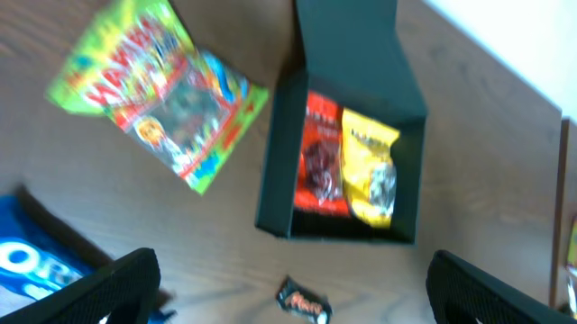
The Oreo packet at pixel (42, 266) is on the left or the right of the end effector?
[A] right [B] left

B

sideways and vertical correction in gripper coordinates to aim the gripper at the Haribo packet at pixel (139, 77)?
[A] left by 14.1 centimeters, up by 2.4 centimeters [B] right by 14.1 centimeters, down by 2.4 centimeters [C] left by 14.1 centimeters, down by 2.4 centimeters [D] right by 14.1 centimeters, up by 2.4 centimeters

A

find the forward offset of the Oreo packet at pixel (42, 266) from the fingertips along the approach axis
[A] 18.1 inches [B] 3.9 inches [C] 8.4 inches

B

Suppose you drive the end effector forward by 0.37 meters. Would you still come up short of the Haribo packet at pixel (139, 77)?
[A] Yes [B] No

B

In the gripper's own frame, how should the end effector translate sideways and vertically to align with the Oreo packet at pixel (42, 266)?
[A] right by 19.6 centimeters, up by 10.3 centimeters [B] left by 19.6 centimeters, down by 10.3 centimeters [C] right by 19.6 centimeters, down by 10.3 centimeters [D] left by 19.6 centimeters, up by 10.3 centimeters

B

